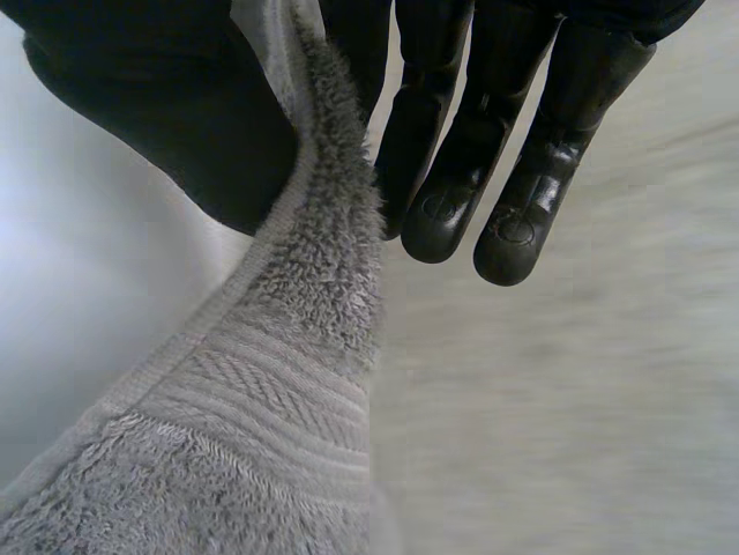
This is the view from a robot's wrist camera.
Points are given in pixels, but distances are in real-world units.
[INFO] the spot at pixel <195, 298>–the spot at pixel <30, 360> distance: 0.241 meters
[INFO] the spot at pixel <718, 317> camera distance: 0.501 meters
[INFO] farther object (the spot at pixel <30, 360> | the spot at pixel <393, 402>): the spot at pixel <393, 402>
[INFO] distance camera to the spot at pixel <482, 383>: 0.557 meters
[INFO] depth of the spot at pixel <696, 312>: 0.508 meters
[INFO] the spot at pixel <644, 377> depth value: 0.507 meters
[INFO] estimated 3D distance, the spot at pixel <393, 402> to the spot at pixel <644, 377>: 0.293 meters
